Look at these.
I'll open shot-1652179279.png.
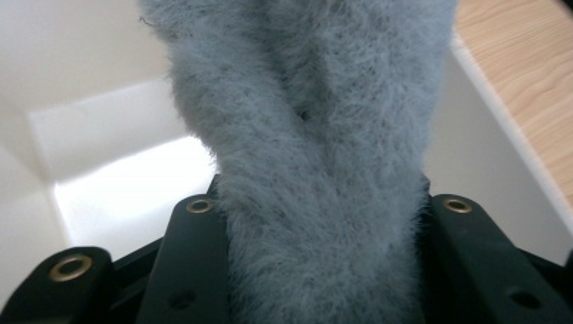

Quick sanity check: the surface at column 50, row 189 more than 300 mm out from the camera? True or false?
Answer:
False.
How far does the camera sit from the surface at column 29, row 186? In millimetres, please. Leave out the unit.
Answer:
210
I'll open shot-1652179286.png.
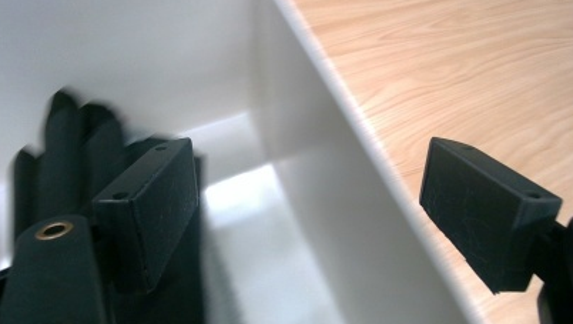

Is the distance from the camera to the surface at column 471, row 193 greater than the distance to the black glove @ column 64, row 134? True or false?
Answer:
False.
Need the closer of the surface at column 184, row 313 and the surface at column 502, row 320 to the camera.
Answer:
surface at column 184, row 313
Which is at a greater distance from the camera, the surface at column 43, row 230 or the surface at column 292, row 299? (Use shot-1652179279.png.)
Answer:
surface at column 43, row 230
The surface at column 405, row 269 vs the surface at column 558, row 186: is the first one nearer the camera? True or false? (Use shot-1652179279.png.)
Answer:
True.
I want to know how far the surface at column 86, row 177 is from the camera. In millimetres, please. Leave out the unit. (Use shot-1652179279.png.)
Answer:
220
